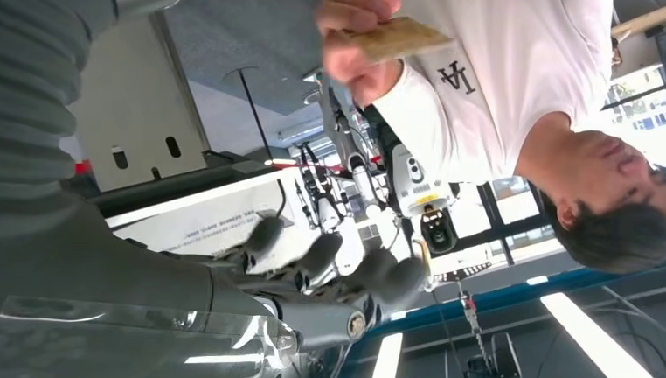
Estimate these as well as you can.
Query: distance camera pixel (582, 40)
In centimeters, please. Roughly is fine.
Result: ~57 cm
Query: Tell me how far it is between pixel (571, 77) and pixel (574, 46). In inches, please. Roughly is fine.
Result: ~2 in
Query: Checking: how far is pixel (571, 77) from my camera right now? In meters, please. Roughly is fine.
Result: ~0.58 m
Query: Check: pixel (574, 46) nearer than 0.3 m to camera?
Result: Nope
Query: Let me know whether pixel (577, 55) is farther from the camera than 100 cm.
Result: Nope
